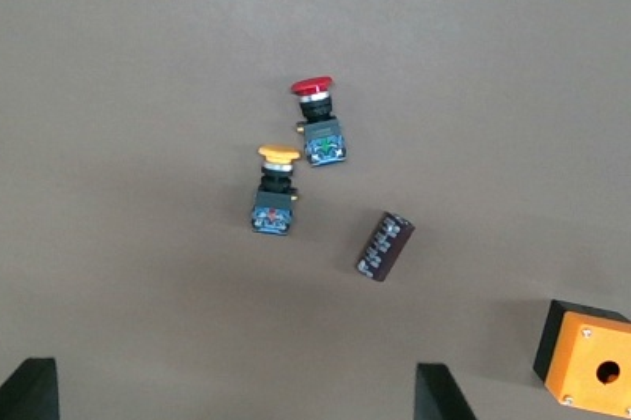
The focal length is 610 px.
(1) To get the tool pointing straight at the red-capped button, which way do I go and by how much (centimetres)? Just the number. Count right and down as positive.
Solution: (+3.7, -7.7)
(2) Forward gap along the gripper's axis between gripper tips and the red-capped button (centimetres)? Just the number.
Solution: 39.7
